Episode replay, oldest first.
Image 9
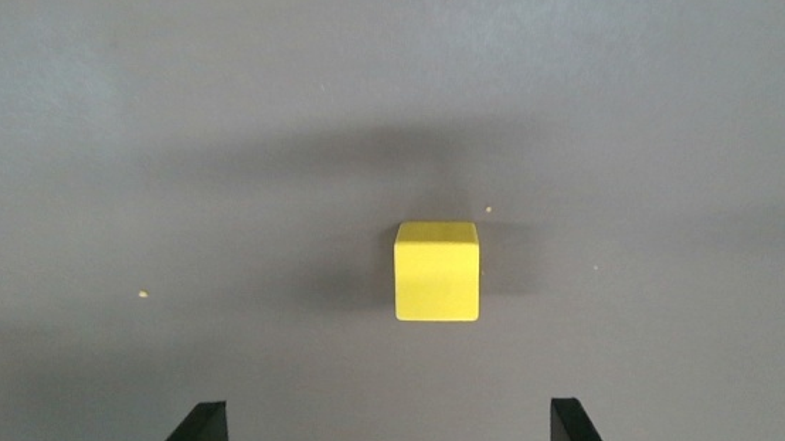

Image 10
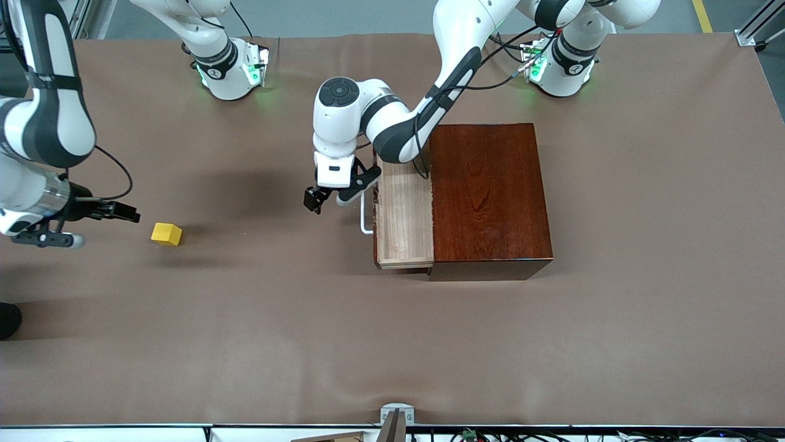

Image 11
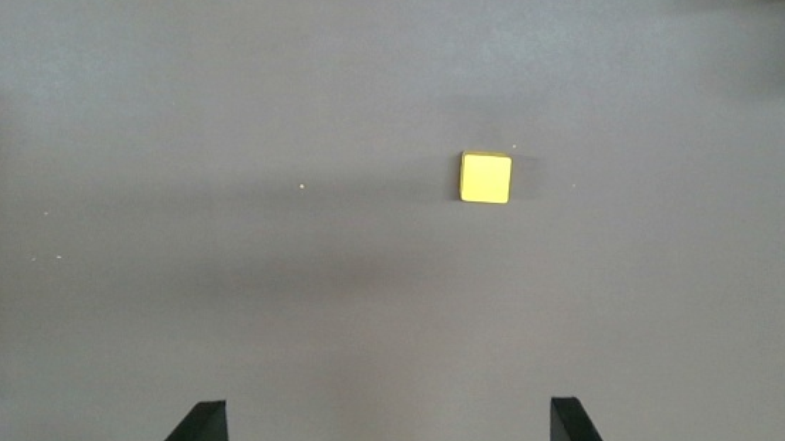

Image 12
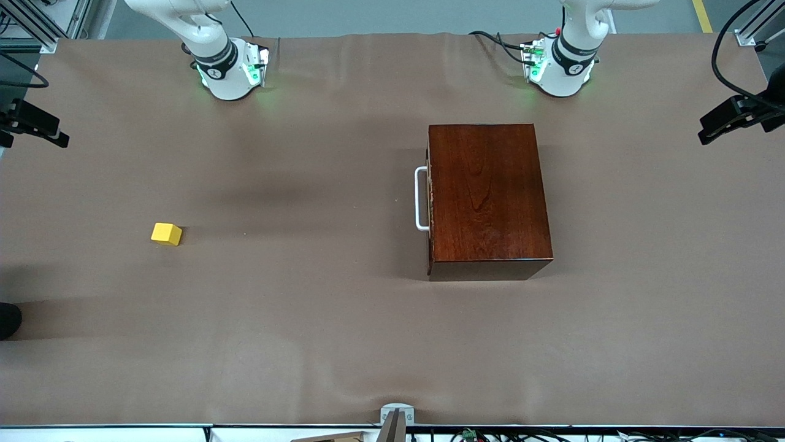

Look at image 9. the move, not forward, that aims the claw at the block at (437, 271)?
Right 19 mm and up 5 mm.
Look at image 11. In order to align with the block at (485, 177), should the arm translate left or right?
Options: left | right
right
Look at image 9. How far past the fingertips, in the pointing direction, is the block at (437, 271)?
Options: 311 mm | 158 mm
158 mm
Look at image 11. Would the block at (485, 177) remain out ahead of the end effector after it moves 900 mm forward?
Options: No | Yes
No
